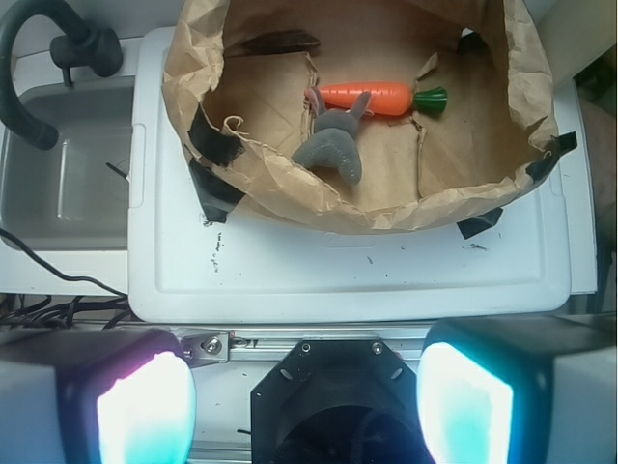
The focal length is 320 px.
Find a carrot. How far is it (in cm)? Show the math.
Position in the image: (391, 97)
Endpoints: (320, 94), (445, 102)
Apparent size = sqrt((445 - 320)^2 + (102 - 94)^2) = 125 px
Actual size ≈ 11.5 cm
Depth = focal length * actual size / apparent size = 320 * 11.5 / 125 = 29.4 cm
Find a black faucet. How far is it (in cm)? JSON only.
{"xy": [87, 45], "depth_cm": 28.6}
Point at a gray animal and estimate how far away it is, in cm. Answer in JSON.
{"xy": [331, 147], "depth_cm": 24.9}
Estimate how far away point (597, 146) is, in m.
0.297
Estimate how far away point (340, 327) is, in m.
0.281
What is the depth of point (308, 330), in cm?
28.0
